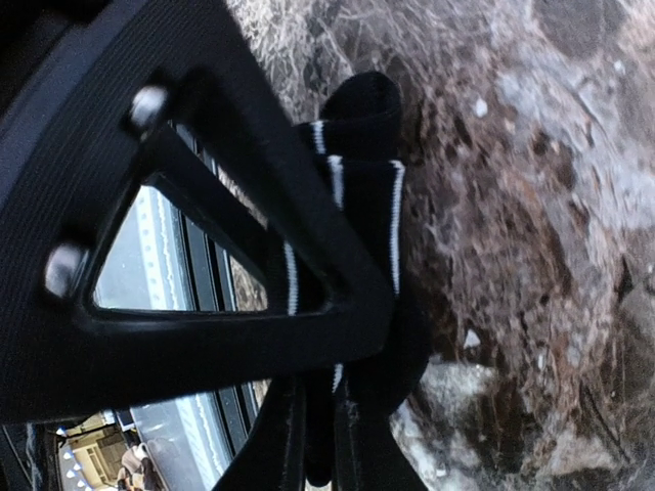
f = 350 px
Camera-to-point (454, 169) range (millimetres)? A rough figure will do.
~66 mm
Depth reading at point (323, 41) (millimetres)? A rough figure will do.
~85 mm
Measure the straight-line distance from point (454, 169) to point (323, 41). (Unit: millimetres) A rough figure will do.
~52 mm
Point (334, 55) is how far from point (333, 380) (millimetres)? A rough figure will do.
~79 mm
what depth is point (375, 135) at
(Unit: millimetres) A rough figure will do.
~67 mm
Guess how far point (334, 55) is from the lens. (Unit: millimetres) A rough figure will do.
~83 mm
